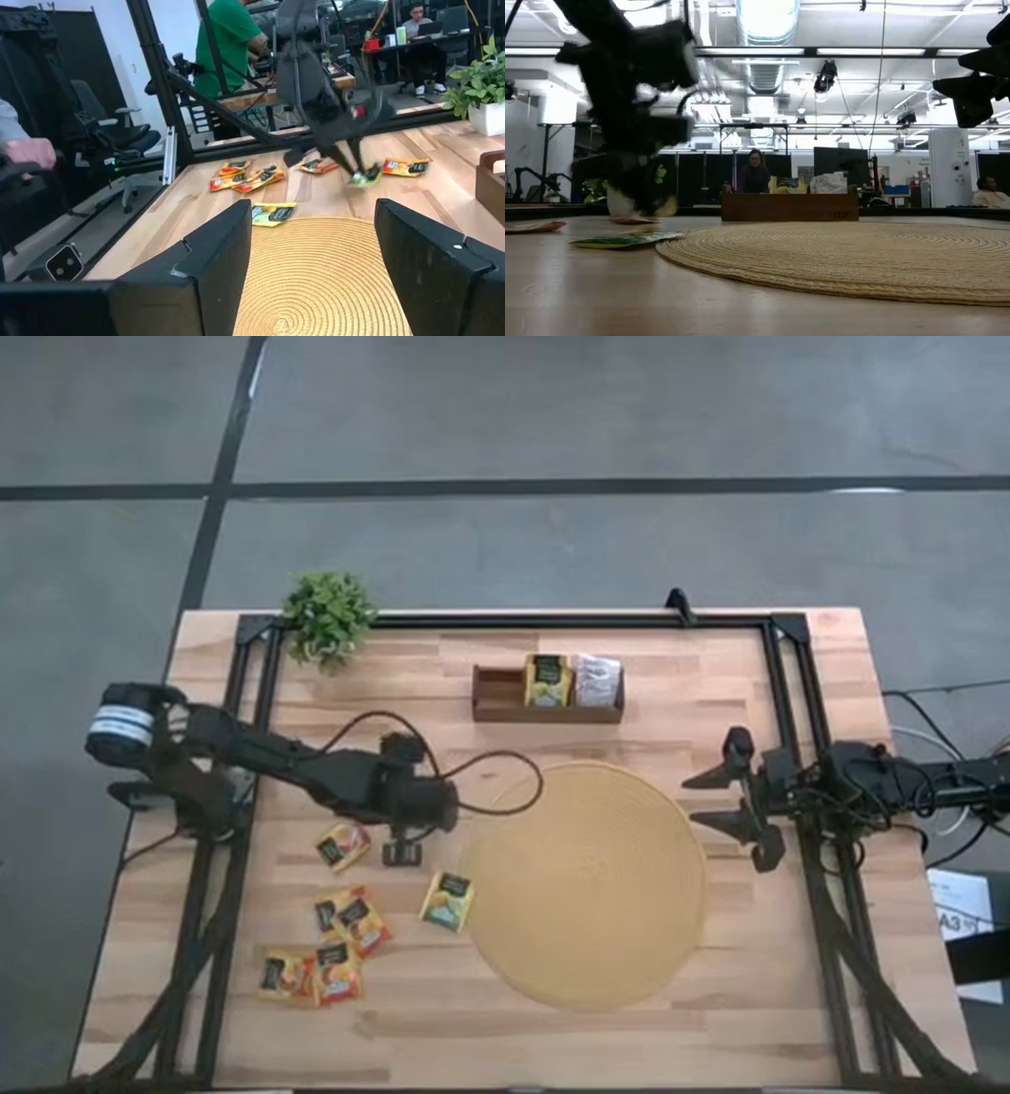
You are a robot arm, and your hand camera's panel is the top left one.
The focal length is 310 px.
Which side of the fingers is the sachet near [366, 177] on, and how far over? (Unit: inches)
For the sachet near [366, 177]: 4.4 inches right.
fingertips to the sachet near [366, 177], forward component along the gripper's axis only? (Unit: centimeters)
Roughly 36.4 centimeters ahead of the tips.
